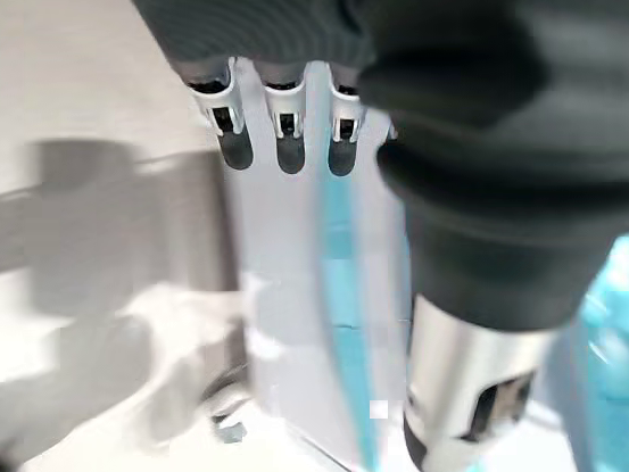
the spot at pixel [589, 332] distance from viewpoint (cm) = 23.3
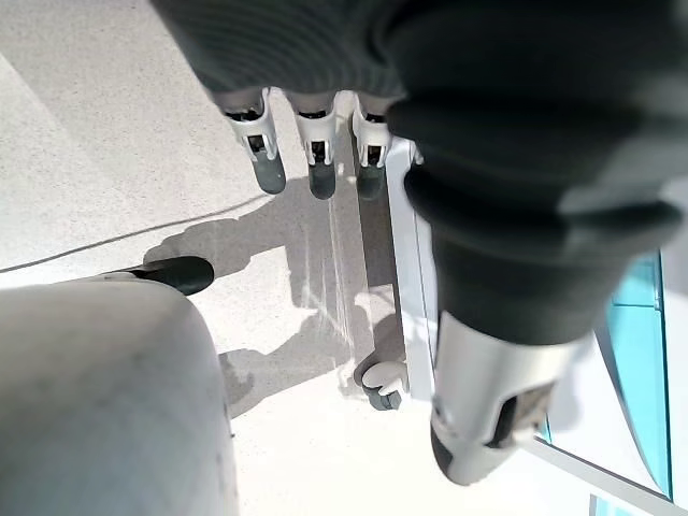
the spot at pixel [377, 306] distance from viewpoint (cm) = 82.4
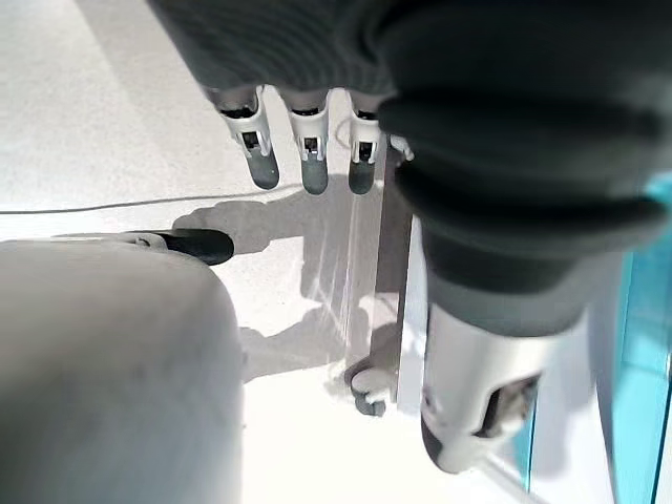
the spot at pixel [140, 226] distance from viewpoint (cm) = 63.9
